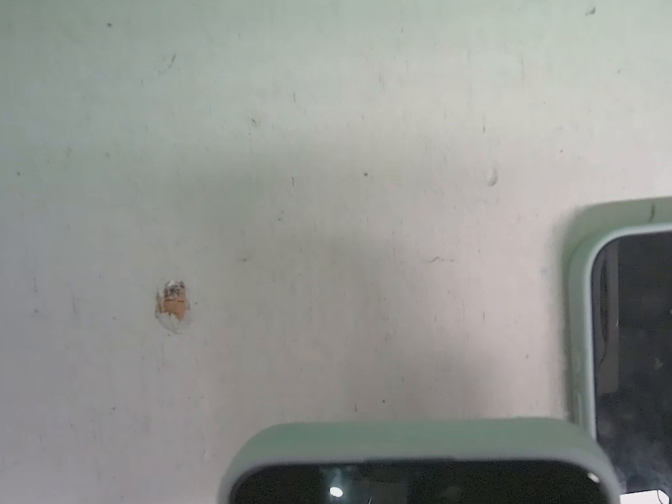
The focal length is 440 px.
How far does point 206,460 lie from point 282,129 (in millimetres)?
91

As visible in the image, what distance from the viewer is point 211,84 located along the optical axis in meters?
0.13

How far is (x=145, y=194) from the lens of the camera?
0.13m

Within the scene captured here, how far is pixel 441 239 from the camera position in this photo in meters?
0.13

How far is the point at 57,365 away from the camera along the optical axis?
0.13 m

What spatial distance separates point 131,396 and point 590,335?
0.13 metres

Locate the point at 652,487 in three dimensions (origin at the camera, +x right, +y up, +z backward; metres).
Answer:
(0.096, -0.067, -0.119)

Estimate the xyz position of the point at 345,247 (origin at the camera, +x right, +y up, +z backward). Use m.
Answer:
(0.004, 0.001, -0.127)

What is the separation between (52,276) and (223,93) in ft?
0.21

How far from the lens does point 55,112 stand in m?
0.13

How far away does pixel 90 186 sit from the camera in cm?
12.6

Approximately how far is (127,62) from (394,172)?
0.08m

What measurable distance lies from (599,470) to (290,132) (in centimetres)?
10.4

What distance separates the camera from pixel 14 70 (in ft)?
0.41

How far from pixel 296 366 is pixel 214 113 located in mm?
69

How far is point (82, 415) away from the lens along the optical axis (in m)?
0.13

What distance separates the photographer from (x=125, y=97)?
126mm

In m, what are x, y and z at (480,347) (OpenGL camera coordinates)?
(0.044, -0.027, -0.127)
